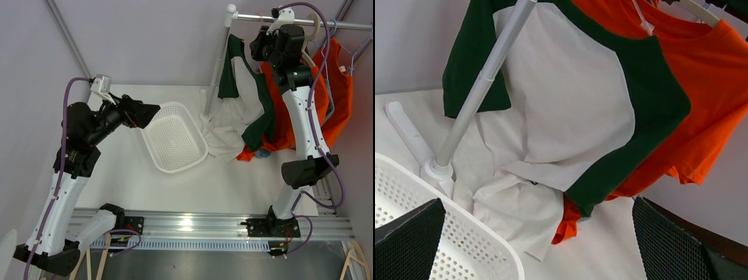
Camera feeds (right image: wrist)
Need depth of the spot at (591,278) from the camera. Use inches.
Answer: approx. 25.1 in
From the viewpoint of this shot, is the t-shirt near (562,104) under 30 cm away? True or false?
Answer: false
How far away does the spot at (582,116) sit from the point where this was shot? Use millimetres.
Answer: approx. 570 mm
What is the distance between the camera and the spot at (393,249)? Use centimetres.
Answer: approx. 9.3 cm
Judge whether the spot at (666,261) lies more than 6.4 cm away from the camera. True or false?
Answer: true
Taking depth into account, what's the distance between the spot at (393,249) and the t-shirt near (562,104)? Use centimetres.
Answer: approx. 50.0 cm
